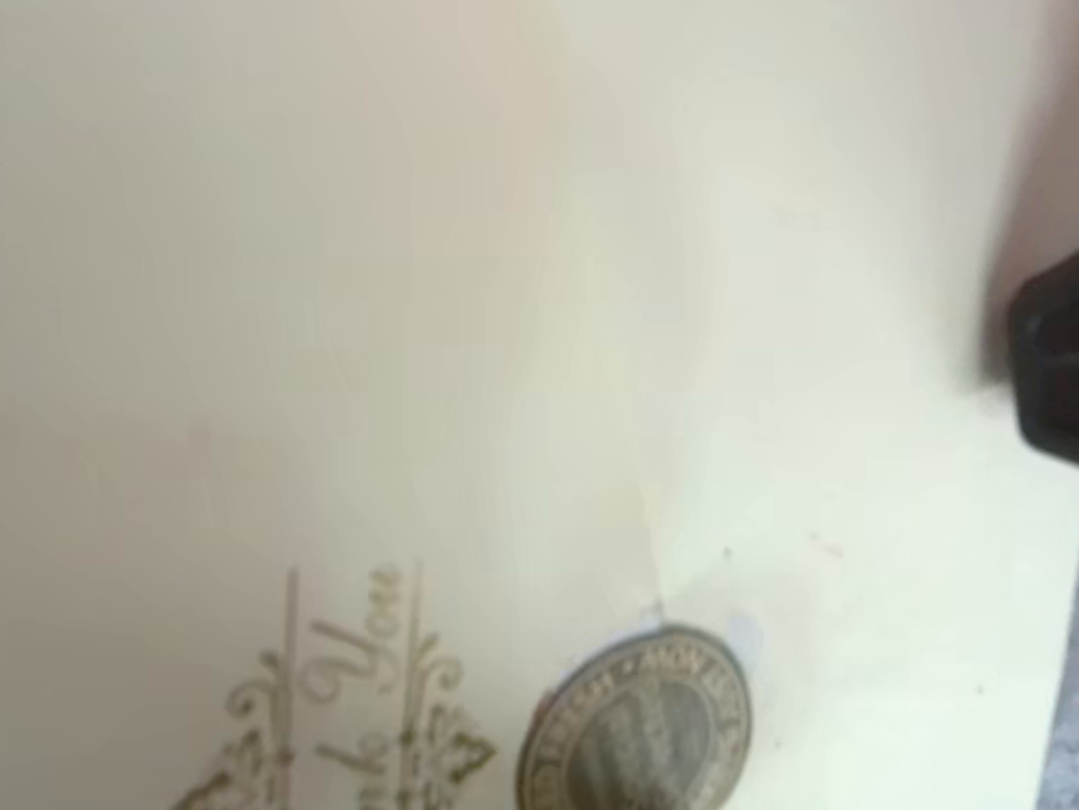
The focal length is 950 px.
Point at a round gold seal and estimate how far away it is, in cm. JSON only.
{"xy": [636, 750], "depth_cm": 9.3}
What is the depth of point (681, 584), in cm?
9.2
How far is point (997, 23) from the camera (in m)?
0.09
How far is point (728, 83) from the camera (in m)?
0.08
